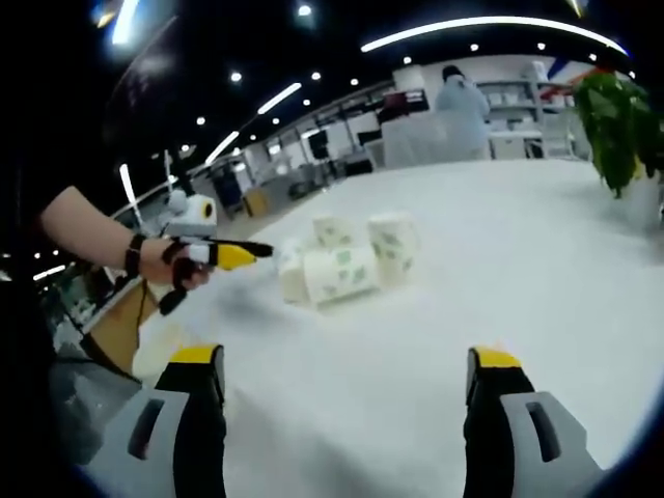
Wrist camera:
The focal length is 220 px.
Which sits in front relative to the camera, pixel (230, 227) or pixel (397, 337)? pixel (397, 337)
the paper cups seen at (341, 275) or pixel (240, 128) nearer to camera paper cups seen at (341, 275)
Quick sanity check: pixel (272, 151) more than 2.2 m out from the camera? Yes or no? Yes
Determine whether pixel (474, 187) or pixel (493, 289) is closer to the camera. pixel (493, 289)
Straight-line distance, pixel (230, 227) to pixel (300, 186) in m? 2.02
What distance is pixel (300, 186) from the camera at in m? 5.20
